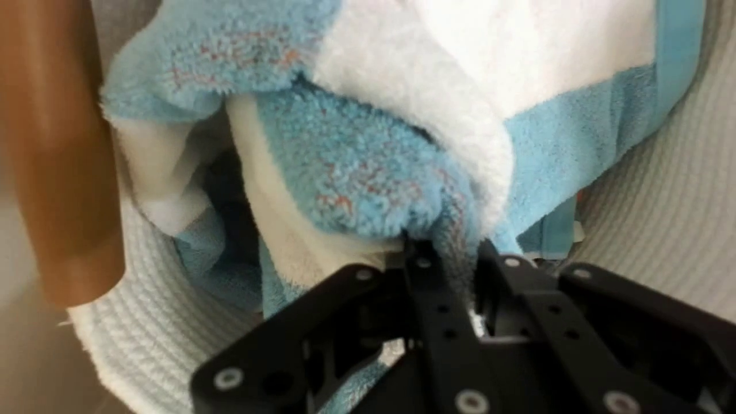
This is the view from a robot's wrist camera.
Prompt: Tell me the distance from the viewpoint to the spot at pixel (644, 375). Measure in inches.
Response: 4.3 in.

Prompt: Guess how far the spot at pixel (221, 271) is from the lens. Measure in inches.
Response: 9.3 in.

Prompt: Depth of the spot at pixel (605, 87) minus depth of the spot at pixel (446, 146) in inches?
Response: 5.8 in.

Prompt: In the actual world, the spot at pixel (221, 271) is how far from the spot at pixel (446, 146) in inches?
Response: 6.3 in.

